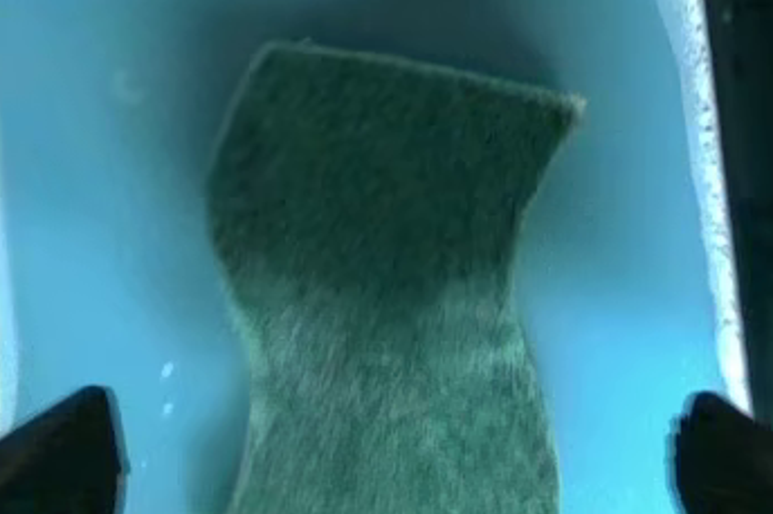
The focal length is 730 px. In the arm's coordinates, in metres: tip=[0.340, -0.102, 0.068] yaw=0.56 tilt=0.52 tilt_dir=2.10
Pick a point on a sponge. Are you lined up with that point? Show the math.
Sponge: at (383, 283)
Where the gripper would land: (387, 340)
Offset right in the picture ≈ -0.001 m
Offset up in the picture ≈ 0.013 m
Picture right, in the arm's axes = (cos(yaw), sin(yaw)) = (cos(0.56), sin(0.56)) = (0.847, 0.531)
Picture up, in the arm's axes = (-sin(yaw), cos(yaw)) = (-0.531, 0.847)
Move = offset right · picture right + offset up · picture up = -0.001 · (0.847, 0.531) + 0.013 · (-0.531, 0.847) = (-0.008, 0.010) m
Target = tip + move = (0.340, -0.102) + (-0.008, 0.010) = (0.332, -0.092) m
Distance to move = √((-0.008)² + 0.010²) = 0.013 m
Lined up (within 0.02 m)? 0.013 < 0.02, so yes
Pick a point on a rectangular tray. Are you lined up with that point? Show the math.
Rectangular tray: at (79, 104)
Where the gripper would land: (387, 340)
Offset right in the picture ≈ -0.075 m
Offset up in the picture ≈ 0.054 m
Picture right, in the arm's axes = (cos(yaw), sin(yaw)) = (cos(0.56), sin(0.56)) = (0.847, 0.531)
Picture up, in the arm's axes = (-sin(yaw), cos(yaw)) = (-0.531, 0.847)
Move = offset right · picture right + offset up · picture up = -0.075 · (0.847, 0.531) + 0.054 · (-0.531, 0.847) = (-0.092, 0.006) m
Target = tip + move = (0.340, -0.102) + (-0.092, 0.006) = (0.248, -0.096) m
Distance to move = √((-0.092)² + 0.006²) = 0.092 m
Lined up (within 0.02 m)? 0.092 ≥ 0.02, so no
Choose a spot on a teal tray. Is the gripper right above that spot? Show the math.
Teal tray: at (59, 171)
Where the gripper would land: (387, 340)
Offset right in the picture ≈ -0.079 m
Offset up in the picture ≈ 0.038 m
Picture right, in the arm's axes = (cos(yaw), sin(yaw)) = (cos(0.56), sin(0.56)) = (0.847, 0.531)
Picture up, in the arm's axes = (-sin(yaw), cos(yaw)) = (-0.531, 0.847)
Move = offset right · picture right + offset up · picture up = -0.079 · (0.847, 0.531) + 0.038 · (-0.531, 0.847) = (-0.087, -0.010) m
Target = tip + move = (0.340, -0.102) + (-0.087, -0.010) = (0.253, -0.112) m
Distance to move = √((-0.087)² + (-0.010)²) = 0.088 m
Lined up (within 0.02 m)? 0.088 ≥ 0.02, so no
